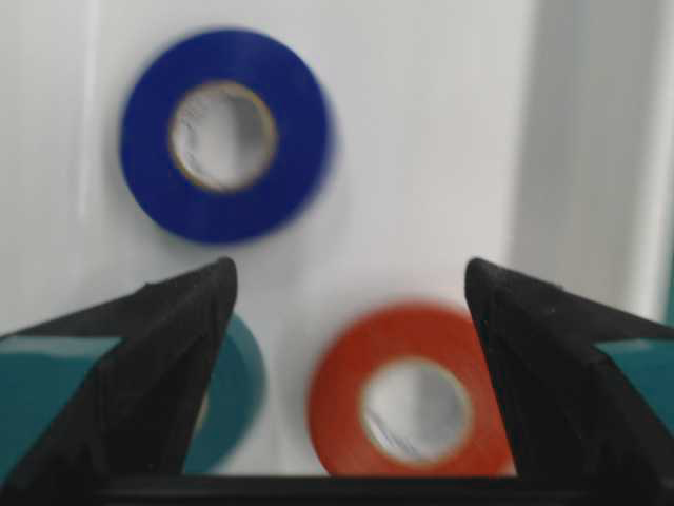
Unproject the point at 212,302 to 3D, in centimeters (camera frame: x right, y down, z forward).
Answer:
(-2.5, 1.2, 14.6)

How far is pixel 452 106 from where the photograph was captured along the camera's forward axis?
23.4 cm

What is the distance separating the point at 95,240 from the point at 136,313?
5.84 inches

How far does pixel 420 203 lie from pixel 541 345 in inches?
4.93

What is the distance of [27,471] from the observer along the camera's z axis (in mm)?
87

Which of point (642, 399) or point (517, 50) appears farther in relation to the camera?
point (517, 50)

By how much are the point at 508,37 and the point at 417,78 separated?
33 mm

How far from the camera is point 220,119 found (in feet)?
0.774

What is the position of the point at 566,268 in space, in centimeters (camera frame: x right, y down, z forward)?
(8.1, 0.7, 22.7)

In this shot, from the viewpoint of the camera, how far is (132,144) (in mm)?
227

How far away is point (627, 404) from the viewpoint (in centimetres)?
8.9

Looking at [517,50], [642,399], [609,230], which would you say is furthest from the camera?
[517,50]

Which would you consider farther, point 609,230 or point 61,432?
point 609,230

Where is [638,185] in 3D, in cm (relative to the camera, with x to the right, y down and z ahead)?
(9.0, -1.8, 19.3)

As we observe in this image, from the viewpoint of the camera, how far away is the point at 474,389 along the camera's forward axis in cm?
21.7

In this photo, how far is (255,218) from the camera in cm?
22.4

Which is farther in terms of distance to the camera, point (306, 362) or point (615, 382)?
point (306, 362)

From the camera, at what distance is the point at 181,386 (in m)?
0.136

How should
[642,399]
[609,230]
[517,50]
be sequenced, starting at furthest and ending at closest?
[517,50] > [609,230] > [642,399]

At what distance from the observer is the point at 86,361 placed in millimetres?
96

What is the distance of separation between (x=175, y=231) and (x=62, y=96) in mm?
71

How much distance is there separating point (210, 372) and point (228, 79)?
11.1cm

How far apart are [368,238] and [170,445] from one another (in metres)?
0.129
